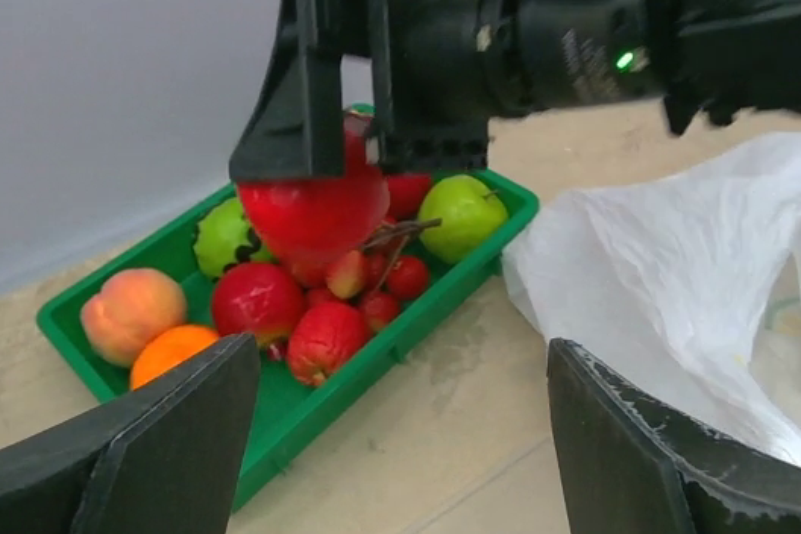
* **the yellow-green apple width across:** 0.077 metres
